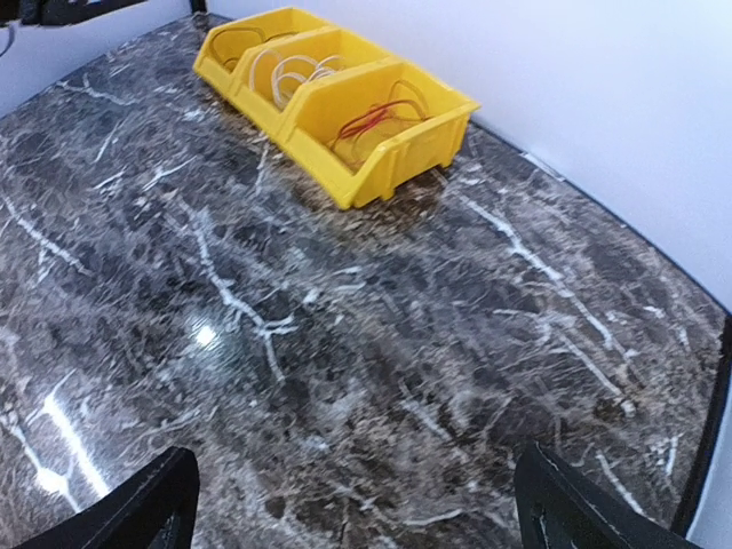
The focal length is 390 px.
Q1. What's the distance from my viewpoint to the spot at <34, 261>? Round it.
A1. 0.33m

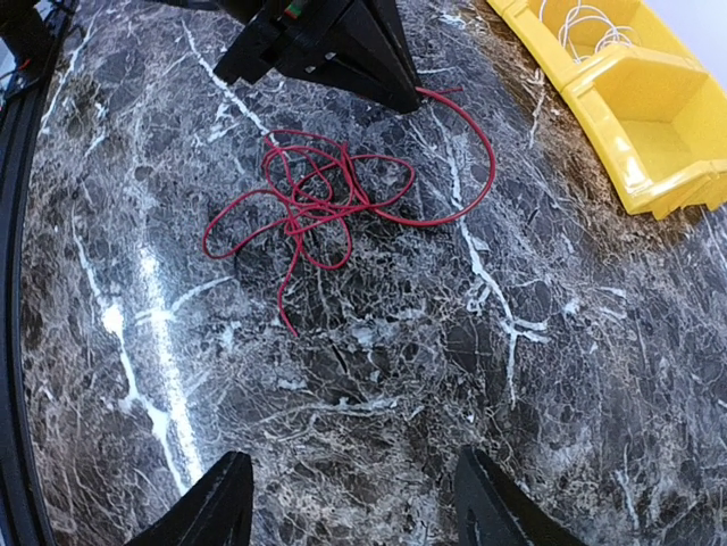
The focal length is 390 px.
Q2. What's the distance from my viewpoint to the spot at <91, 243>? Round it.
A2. 0.25m

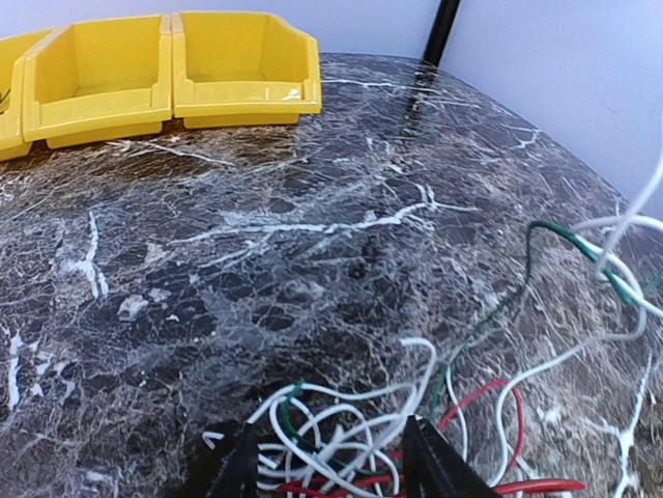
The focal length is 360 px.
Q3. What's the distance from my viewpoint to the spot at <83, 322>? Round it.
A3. 0.14m

